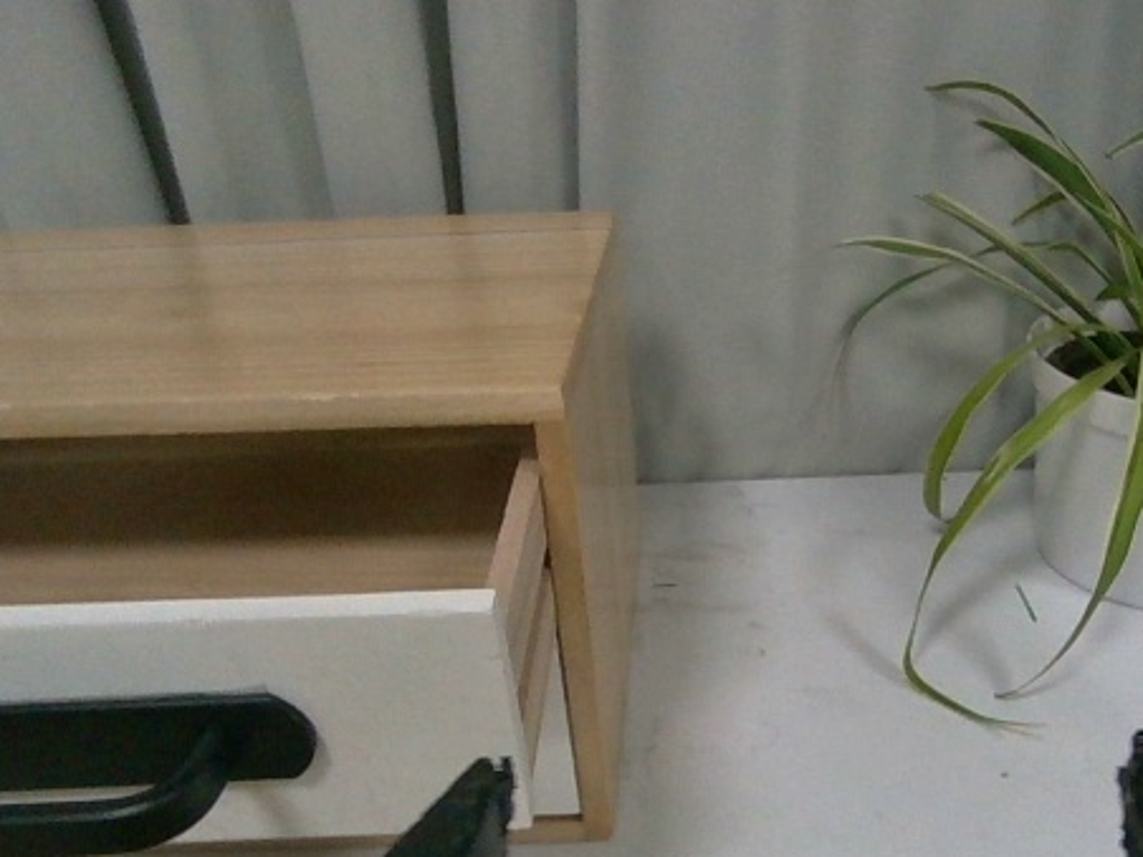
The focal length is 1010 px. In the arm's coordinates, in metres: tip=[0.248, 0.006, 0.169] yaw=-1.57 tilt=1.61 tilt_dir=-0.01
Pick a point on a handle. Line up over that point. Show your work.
Handle: pixel (84, 772)
Spot straight below the gripper: below the picture
Gap right in the picture ≈ -0.174 m
Gap up in the picture ≈ 0.130 m
Picture right, in the arm's axes = (cos(yaw), sin(yaw)) = (cos(-1.57), sin(-1.57)) = (0.001, -1.000)
Picture up, in the arm's axes = (-sin(yaw), cos(yaw)) = (1.000, 0.001)
Move = gap right × picture right + gap up × picture up = -0.174 × (0.001, -1.000) + 0.130 × (1.000, 0.001) = (0.130, 0.174) m
New position = tip + move = (0.248, 0.006) + (0.130, 0.174) = (0.378, 0.180) m
Distance to move = √(0.130² + 0.174²) = 0.217 m
Lined up to begin with (within 0.02 m)? 0.217 ≥ 0.02, so no
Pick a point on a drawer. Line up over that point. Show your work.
Drawer: pixel (211, 671)
Spot straight below the gripper: below the picture
Gap right in the picture ≈ -0.134 m
Gap up in the picture ≈ 0.136 m
Picture right, in the arm's axes = (cos(yaw), sin(yaw)) = (cos(-1.57), sin(-1.57)) = (0.001, -1.000)
Picture up, in the arm's axes = (-sin(yaw), cos(yaw)) = (1.000, 0.001)
Move = gap right × picture right + gap up × picture up = -0.134 × (0.001, -1.000) + 0.136 × (1.000, 0.001) = (0.136, 0.134) m
New position = tip + move = (0.248, 0.006) + (0.136, 0.134) = (0.384, 0.140) m
Distance to move = √(0.136² + 0.134²) = 0.191 m
Lined up to begin with (within 0.02 m)? 0.191 ≥ 0.02, so no
